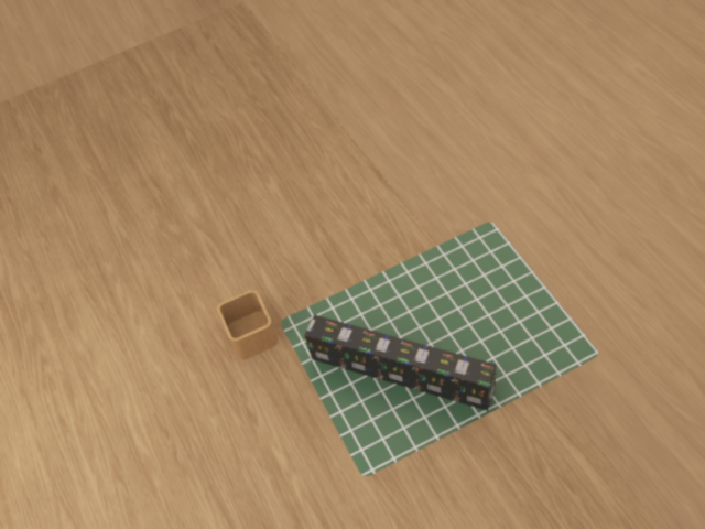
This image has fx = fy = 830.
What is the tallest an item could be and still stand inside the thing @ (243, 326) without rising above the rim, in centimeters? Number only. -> 4.7
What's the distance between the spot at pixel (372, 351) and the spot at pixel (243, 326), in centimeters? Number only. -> 21.6
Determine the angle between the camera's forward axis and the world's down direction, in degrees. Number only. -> 37
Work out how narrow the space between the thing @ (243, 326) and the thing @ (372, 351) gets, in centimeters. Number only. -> 5.7
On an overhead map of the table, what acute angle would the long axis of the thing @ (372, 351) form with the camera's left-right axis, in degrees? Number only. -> 21
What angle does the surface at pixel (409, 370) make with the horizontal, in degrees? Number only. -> 89
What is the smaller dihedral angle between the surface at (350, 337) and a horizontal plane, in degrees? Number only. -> 0
